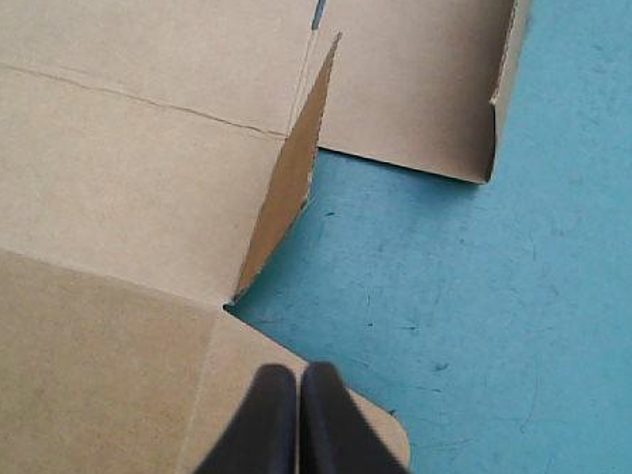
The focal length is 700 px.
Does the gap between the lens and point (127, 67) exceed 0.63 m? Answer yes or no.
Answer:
no
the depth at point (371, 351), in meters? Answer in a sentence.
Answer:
In this image, the depth of point (371, 351) is roughly 0.342 m.
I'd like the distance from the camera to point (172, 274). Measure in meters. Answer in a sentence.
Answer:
Measured from the camera, point (172, 274) is 0.341 m away.
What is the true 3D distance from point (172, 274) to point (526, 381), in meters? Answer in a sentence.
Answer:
The 3D distance between point (172, 274) and point (526, 381) comes to 0.179 m.
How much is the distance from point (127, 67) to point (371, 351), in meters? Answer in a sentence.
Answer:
The estimated distance from point (371, 351) to point (127, 67) is 0.193 m.
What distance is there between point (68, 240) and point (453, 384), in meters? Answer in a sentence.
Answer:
From point (68, 240) to point (453, 384) it is 0.201 m.
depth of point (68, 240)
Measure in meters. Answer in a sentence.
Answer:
The camera is separated from point (68, 240) by 0.340 m.
